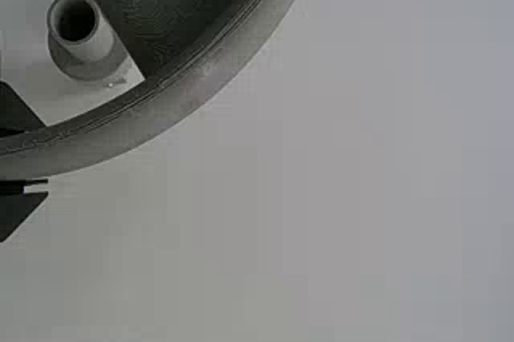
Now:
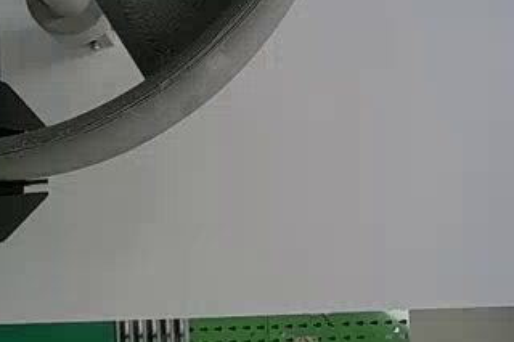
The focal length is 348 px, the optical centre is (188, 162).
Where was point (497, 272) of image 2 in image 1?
[474, 322]
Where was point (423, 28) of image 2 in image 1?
[422, 88]
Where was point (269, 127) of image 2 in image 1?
[271, 173]
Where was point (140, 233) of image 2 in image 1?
[141, 266]
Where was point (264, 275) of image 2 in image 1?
[257, 313]
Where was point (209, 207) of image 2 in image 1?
[209, 246]
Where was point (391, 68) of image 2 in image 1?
[389, 124]
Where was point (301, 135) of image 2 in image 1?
[301, 182]
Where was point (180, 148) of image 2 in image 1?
[185, 187]
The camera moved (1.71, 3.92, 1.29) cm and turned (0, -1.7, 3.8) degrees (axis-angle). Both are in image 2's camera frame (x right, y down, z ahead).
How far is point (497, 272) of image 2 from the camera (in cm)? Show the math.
In image 1: (474, 322)
Lens distortion: small
Without the rotation = (474, 322) rotated by (0, 1.7, -3.8) degrees = (502, 306)
Disparity in y = 306 - 272 = 34 px
Pixels from centre = 306 - 162 = 144 px
Depth = (focal length × move down - pixels from centre × move ahead) / disparity = (348 × 3.92 - 144 × 1.29) / 34 = (1364.16 - 185.76) / 34 = 1178.4 / 34 = 34.7 cm
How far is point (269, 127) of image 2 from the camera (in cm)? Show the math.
In image 1: (271, 173)
Lens distortion: small
Without the rotation = (271, 173) rotated by (0, 1.7, -3.8) degrees = (283, 167)
Disparity in y = 167 - 127 = 40 px
Pixels from centre = 167 - 162 = 5 px
Depth = (focal length × move down - pixels from centre × move ahead) / disparity = (348 × 3.92 - 5 × 1.29) / 40 = (1364.16 - 6.45) / 40 = 1357.71 / 40 = 33.9 cm
